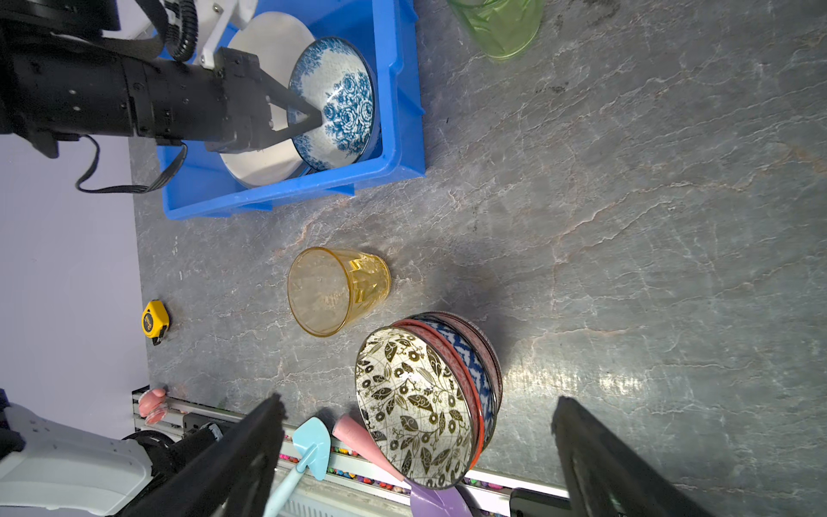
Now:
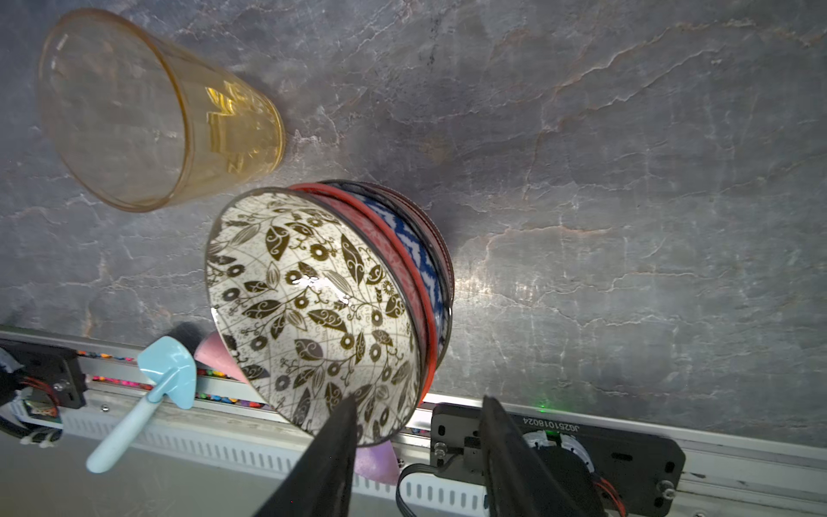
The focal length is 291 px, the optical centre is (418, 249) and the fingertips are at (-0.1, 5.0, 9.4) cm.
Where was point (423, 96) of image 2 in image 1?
[472, 249]
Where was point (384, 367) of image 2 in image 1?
[458, 436]
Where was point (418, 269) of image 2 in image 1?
[467, 367]
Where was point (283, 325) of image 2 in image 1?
[393, 405]
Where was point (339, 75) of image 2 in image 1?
[421, 242]
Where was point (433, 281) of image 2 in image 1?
[479, 374]
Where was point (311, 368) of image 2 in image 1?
[411, 436]
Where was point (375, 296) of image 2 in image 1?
[449, 385]
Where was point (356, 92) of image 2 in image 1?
[432, 251]
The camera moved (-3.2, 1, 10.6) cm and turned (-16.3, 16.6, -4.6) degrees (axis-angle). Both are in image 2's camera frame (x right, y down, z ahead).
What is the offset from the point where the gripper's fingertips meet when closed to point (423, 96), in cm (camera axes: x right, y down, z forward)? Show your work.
In image 1: (472, 249)
Lens distortion: small, but non-square pixels can throw off triangulation
Estimated depth ≈ 19.5 cm
Right of the camera ≈ 0.3 cm
Down from the camera ≈ -9.6 cm
Offset = (right, down, depth) - fingertips = (0.3, -9.6, 19.5) - (-0.1, 5.0, 9.4) = (0.4, -14.6, 10.1) cm
If I closed now, would that point be between the fingertips? no
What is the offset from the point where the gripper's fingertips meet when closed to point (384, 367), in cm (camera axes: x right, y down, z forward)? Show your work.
In image 1: (458, 436)
Lens distortion: small, but non-square pixels can throw off triangulation
Estimated depth ≈ 16.2 cm
Right of the camera ≈ -1.9 cm
Down from the camera ≈ 6.2 cm
Offset = (right, down, depth) - fingertips = (-1.9, 6.2, 16.2) - (-0.1, 5.0, 9.4) = (-1.8, 1.2, 6.8) cm
If I closed now, would that point be between the fingertips? no
